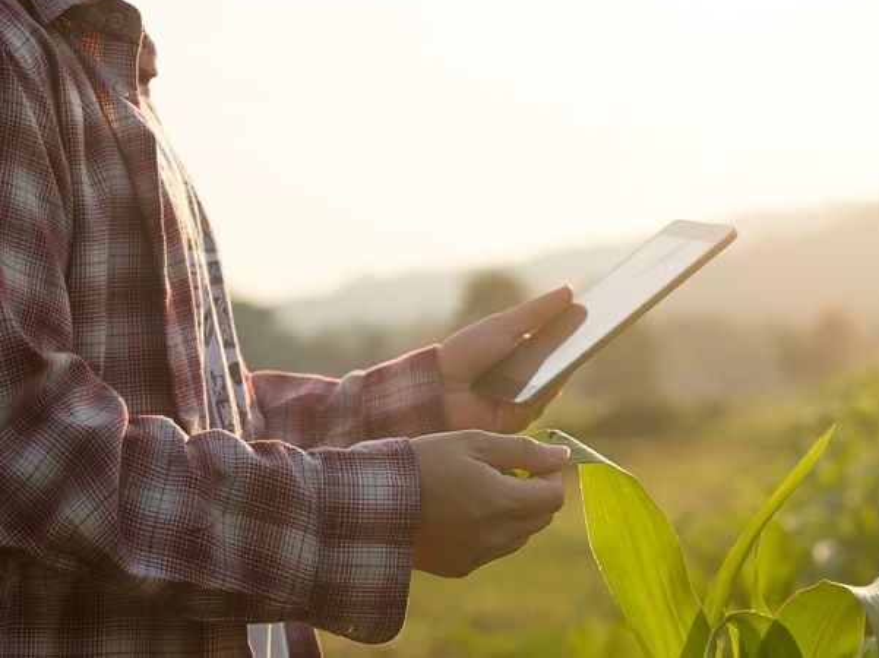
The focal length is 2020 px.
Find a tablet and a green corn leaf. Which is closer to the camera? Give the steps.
Tablet: pixel (604, 313), depth ≈ 131.8 cm
Green corn leaf: pixel (758, 527), depth ≈ 111.0 cm
Compare the depths: 111.0 < 131.8
Closer: green corn leaf
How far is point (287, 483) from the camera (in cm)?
109.3
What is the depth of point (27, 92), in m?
1.110
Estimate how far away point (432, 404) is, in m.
1.382
